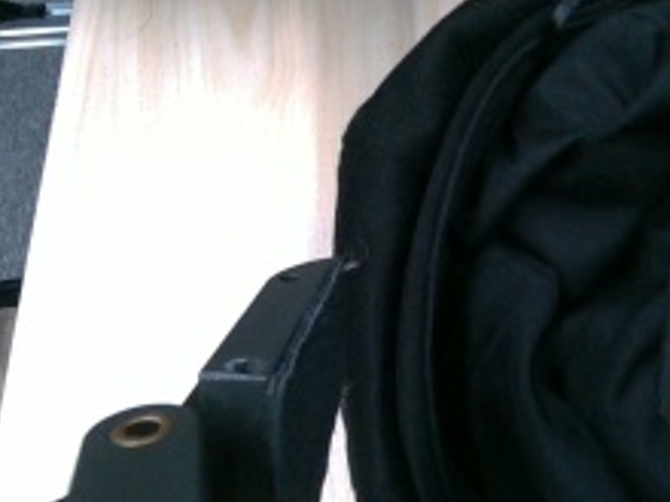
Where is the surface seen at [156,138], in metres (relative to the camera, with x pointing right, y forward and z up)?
(-0.063, 0.251, 0.041)

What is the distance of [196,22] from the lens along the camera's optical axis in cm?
27.5

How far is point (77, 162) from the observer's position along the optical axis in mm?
251

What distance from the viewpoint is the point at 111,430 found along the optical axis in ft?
0.228

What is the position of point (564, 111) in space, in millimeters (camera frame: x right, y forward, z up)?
(63, 174, 38)

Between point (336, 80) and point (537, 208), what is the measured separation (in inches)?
4.31

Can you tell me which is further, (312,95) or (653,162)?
(312,95)

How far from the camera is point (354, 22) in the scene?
10.43 inches

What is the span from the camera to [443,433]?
6.14 inches

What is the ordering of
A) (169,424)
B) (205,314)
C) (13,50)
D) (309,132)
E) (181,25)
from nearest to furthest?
1. (169,424)
2. (205,314)
3. (309,132)
4. (181,25)
5. (13,50)

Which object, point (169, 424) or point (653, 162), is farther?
point (653, 162)

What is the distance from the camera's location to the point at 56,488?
20.1 cm

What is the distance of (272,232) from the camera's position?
8.96 inches

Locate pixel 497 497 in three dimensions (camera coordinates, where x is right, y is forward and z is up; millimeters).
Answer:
(39, 153, -59)

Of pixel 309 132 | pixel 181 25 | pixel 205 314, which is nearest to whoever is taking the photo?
pixel 205 314

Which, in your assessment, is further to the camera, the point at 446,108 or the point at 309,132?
the point at 309,132

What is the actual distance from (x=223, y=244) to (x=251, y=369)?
157mm

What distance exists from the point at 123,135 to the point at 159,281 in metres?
0.062

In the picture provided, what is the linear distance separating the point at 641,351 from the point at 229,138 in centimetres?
15.9

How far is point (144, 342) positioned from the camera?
0.711 ft

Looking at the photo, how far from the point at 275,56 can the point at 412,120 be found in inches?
4.05

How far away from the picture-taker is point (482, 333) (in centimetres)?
16.5
